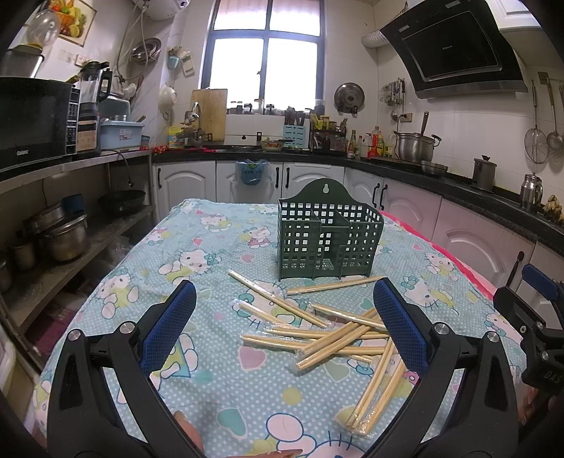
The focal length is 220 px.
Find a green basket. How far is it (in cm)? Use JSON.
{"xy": [345, 245], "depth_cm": 34.7}
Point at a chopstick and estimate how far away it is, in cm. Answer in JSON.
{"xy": [292, 309], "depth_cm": 28.3}
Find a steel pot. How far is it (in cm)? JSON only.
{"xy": [414, 147], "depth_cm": 96.3}
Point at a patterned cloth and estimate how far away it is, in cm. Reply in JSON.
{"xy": [239, 395], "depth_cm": 15.6}
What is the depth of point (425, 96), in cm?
106.5
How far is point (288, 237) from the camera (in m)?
0.333
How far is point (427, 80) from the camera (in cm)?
92.5
